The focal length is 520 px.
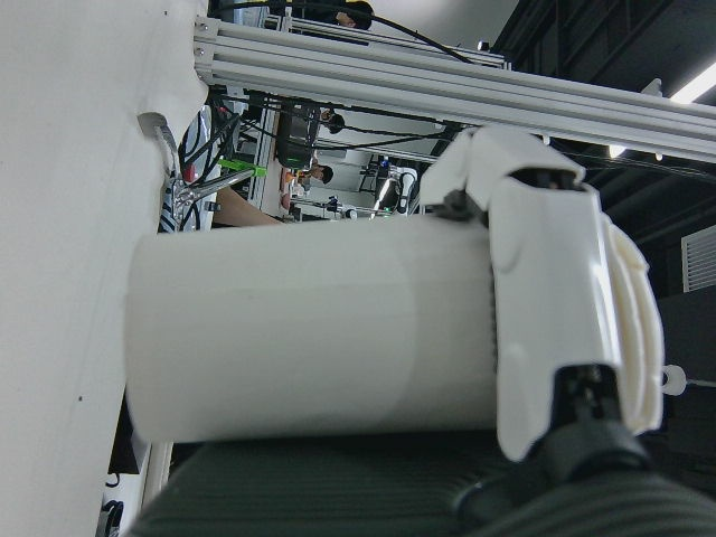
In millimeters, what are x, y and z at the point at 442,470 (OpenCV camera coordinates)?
(16, 38, 99)

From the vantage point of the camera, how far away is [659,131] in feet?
2.069

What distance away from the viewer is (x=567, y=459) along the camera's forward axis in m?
0.071

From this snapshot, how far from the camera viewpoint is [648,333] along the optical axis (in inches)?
3.54

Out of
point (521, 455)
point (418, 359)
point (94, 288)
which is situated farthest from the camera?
point (94, 288)

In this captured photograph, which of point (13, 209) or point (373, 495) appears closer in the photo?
point (373, 495)

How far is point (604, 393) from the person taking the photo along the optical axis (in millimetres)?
77

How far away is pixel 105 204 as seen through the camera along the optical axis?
382 millimetres

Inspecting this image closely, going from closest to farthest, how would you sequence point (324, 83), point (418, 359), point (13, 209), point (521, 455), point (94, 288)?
point (521, 455)
point (418, 359)
point (13, 209)
point (94, 288)
point (324, 83)

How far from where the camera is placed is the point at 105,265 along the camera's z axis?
396 mm

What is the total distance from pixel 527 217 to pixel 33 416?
331 millimetres

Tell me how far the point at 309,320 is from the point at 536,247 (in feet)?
0.158

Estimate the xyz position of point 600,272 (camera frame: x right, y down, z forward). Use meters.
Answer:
(0.039, 0.000, 0.085)

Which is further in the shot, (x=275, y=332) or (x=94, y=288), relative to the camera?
(x=94, y=288)

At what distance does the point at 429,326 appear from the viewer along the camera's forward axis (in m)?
0.108

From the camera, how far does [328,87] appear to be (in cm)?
56.4

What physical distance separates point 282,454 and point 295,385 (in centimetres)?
1.4

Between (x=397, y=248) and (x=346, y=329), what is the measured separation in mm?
22

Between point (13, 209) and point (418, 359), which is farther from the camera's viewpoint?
point (13, 209)

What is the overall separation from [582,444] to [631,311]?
0.093 ft

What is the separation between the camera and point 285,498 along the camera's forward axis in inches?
3.54

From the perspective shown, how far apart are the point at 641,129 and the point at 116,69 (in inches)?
22.68

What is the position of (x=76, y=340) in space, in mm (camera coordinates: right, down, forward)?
(-196, 48, 359)
